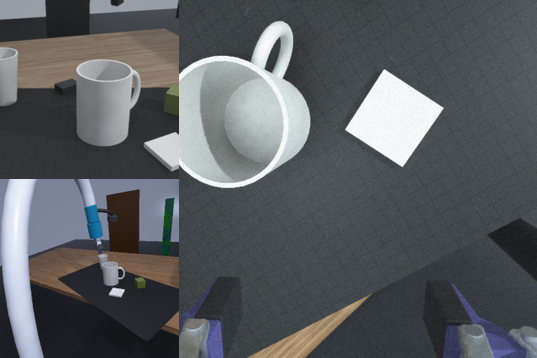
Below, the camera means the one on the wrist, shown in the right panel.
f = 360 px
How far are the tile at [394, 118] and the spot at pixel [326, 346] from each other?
127.3 centimeters.
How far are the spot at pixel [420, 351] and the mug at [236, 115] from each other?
131.2 centimeters.
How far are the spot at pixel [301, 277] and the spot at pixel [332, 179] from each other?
10.6 centimeters.
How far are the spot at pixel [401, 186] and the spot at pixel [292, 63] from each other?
15.2 centimeters.
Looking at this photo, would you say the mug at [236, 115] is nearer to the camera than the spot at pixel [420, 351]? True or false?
True.
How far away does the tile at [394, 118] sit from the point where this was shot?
32.4 centimeters.
